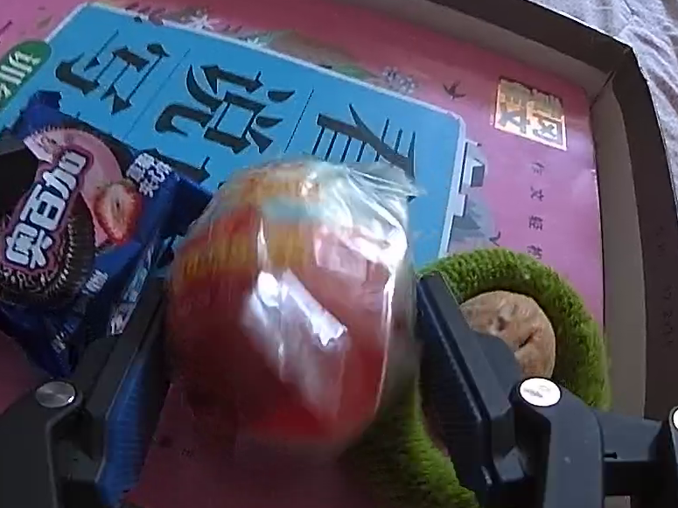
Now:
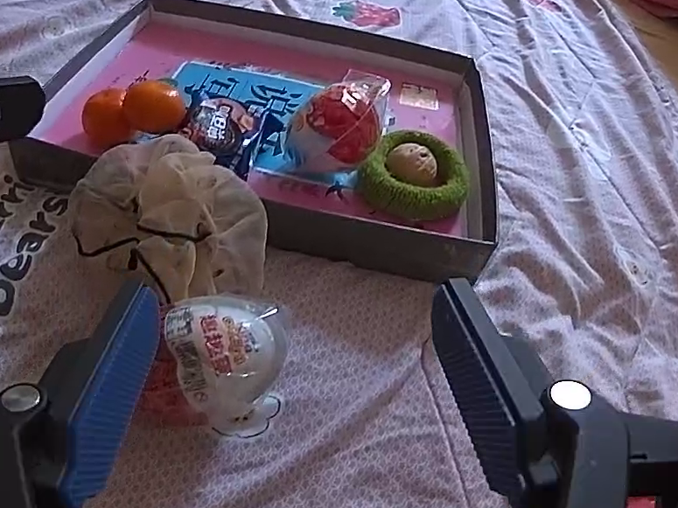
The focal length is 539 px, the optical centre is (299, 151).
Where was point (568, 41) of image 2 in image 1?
out of view
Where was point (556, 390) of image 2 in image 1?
on the gripper
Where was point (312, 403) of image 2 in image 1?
out of view
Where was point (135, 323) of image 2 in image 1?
on the gripper
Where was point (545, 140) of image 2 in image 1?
out of view
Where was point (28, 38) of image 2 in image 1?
out of view
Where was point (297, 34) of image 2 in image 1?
out of view
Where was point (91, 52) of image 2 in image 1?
out of view
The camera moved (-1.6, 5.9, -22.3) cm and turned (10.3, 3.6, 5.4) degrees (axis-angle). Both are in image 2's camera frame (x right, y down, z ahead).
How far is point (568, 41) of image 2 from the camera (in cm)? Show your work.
In image 1: out of view, so can't triangulate
Depth ≈ 57.3 cm
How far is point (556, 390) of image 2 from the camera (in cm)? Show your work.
In image 1: it moves with the camera, so can't triangulate
Depth ≈ 7.5 cm
